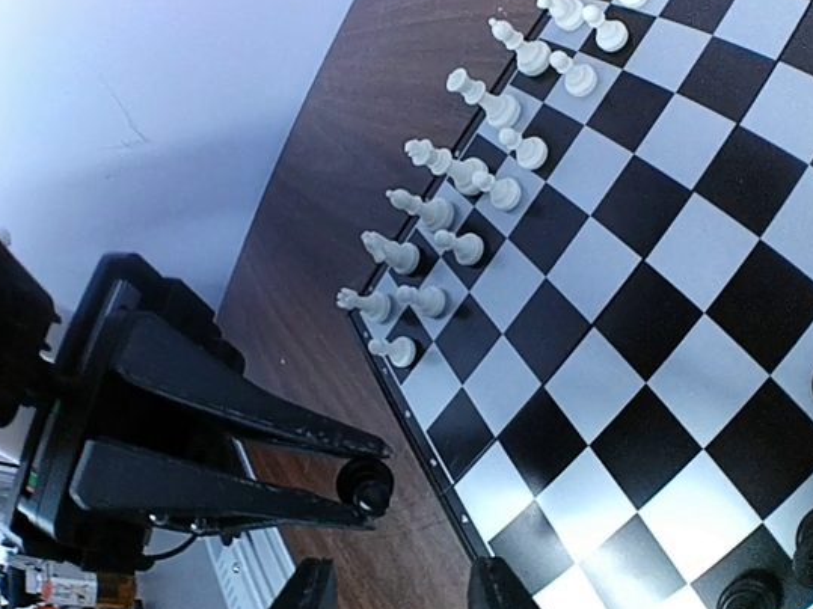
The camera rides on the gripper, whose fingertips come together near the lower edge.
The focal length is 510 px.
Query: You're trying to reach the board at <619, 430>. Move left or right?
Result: Right
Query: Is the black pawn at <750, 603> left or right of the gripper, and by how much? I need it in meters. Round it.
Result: 0.10 meters right
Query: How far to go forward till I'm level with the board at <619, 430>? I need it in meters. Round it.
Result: 0.07 meters
